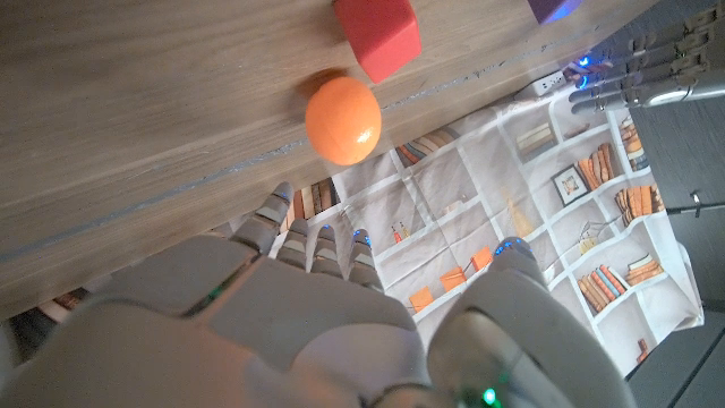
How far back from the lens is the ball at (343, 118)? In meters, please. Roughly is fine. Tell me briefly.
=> Roughly 0.21 metres from the viewpoint.
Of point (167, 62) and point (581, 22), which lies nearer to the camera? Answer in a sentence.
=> Point (167, 62) is closest.
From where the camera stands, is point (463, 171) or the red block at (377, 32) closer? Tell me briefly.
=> Going with the red block at (377, 32).
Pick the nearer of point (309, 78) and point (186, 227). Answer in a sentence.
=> Point (309, 78) is closer.
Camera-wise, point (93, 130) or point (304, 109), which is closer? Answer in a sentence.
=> Point (93, 130) is in front.
